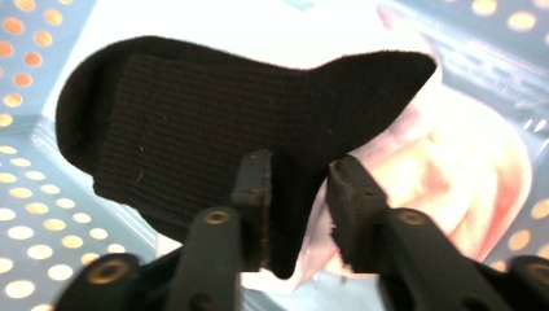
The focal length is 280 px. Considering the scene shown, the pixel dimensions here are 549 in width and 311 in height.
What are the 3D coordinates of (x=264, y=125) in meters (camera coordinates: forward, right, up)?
(0.101, -0.003, 0.011)

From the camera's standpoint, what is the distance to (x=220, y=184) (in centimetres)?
10.5

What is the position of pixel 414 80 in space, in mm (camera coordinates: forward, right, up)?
(81, 41, 21)

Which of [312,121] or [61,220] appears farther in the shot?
[61,220]

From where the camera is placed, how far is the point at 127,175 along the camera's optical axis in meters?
0.12

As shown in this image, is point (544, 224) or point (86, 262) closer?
point (544, 224)

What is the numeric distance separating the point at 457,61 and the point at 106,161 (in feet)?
0.55

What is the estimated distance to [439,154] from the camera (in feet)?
0.40

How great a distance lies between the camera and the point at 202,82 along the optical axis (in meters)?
0.11

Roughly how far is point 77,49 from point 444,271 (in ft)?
0.77

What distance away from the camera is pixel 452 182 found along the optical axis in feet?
0.38

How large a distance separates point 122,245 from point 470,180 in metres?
0.18

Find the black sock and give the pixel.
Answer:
(214, 122)

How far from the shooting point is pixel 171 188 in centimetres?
11.2

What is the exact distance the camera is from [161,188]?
0.11 meters

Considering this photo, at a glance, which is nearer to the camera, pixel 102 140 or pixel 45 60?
pixel 102 140

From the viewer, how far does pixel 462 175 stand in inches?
4.55

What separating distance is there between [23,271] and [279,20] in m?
0.17
